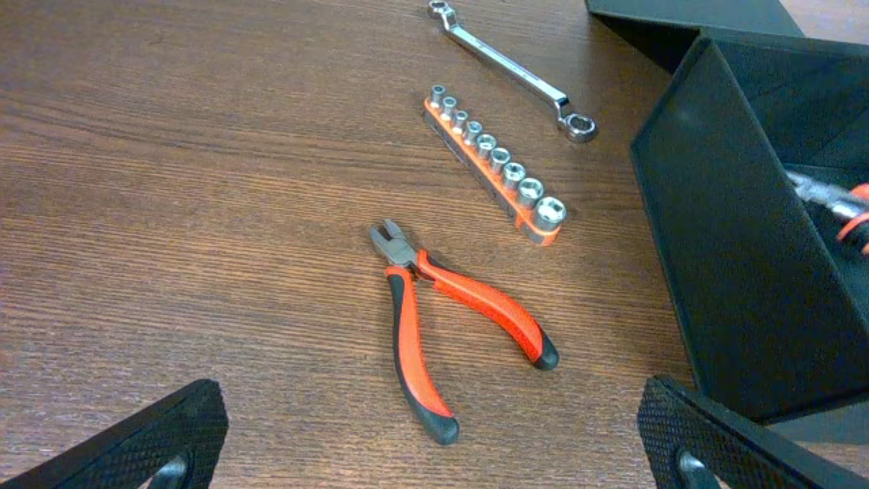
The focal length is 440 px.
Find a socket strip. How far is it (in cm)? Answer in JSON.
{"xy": [535, 211], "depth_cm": 23.1}
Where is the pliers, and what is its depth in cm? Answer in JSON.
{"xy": [412, 262], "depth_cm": 21.5}
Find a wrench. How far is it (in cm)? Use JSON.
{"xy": [577, 124], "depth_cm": 29.0}
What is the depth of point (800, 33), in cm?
40.3
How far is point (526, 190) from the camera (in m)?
0.234
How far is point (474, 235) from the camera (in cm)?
24.2
